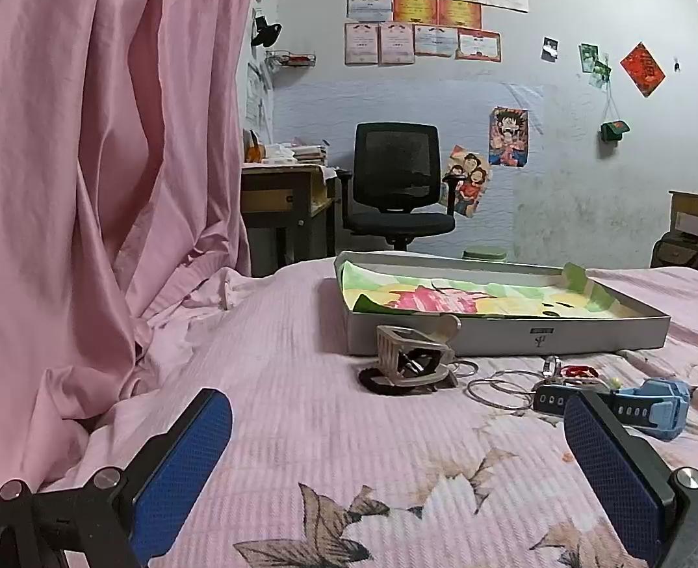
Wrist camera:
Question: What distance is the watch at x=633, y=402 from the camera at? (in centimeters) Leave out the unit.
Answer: 18.8

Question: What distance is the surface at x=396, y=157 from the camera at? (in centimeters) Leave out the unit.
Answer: 199.6

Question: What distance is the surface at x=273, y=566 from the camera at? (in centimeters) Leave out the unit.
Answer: 12.2

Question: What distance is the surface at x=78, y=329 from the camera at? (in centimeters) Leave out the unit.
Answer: 37.9

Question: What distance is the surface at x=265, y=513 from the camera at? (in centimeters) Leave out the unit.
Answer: 14.6

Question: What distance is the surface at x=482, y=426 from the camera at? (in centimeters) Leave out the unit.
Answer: 19.5

